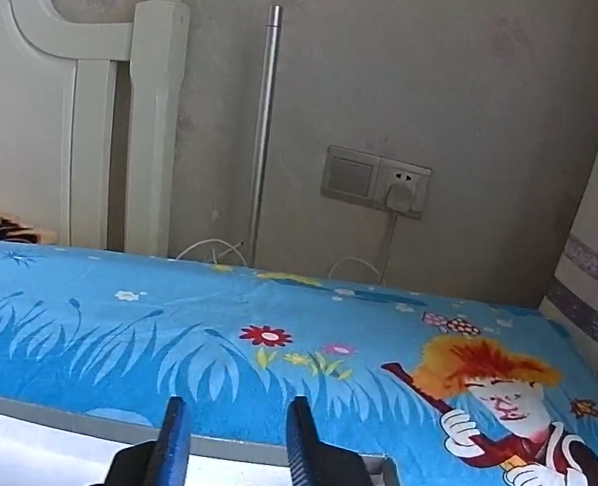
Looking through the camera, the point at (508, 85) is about 27 in away.
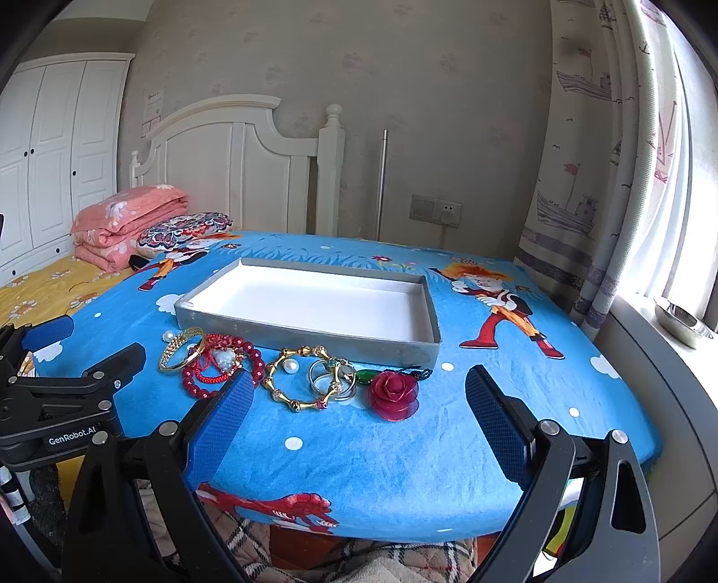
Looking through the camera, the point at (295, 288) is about 15 in away.
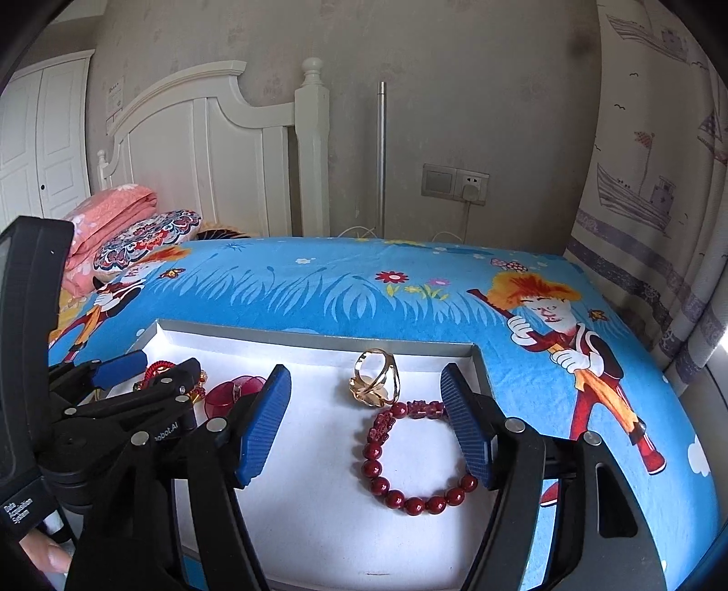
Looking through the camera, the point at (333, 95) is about 24 in away.
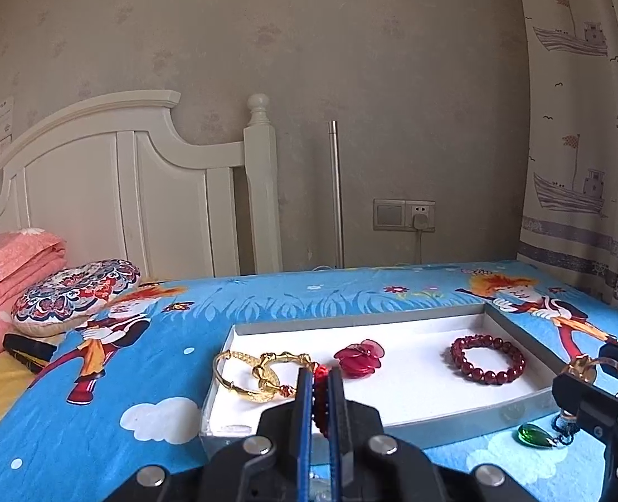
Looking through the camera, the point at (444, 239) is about 36 in away.
